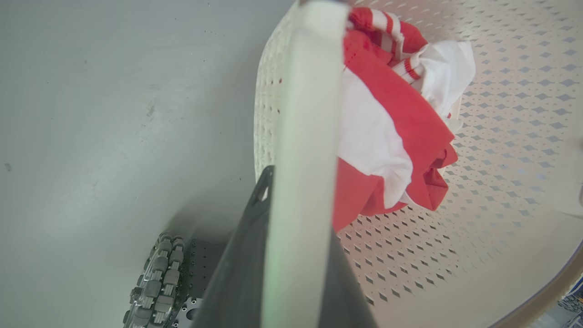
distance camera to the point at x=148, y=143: 0.273 metres
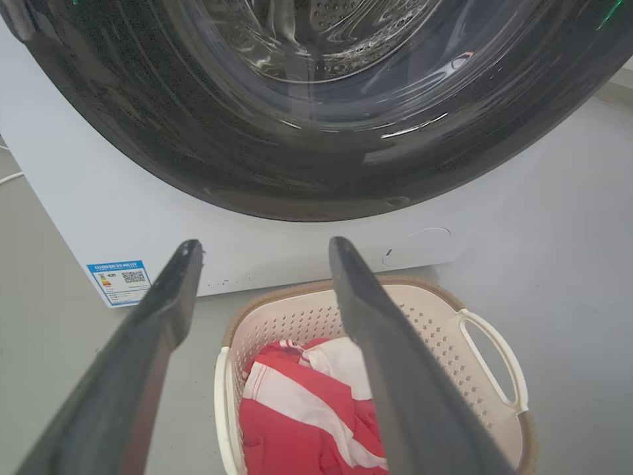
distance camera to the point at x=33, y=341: 0.452 metres
